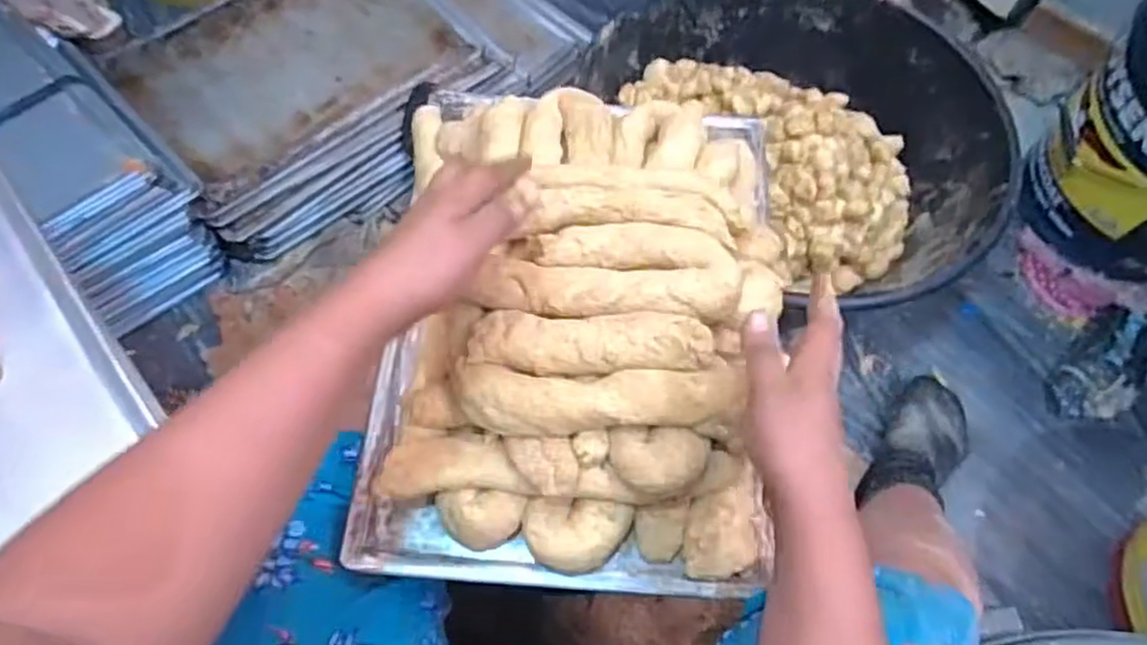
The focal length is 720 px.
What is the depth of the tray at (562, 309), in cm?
55.9
